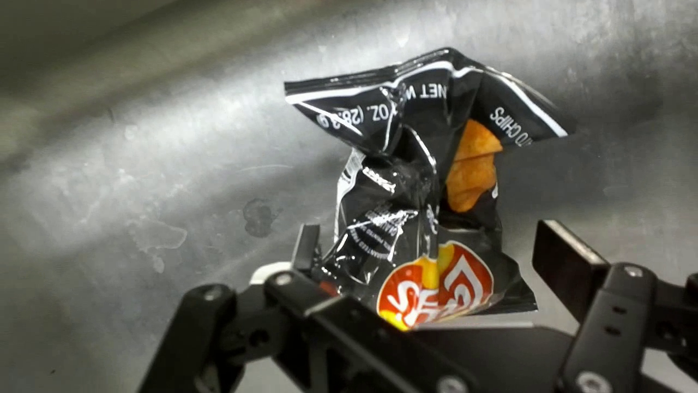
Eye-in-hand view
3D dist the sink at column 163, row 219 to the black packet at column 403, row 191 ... 5.9 inches.
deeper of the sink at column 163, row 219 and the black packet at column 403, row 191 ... The sink.
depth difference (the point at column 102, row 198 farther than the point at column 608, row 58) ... 1.8 inches.
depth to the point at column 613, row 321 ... 3.4 inches.
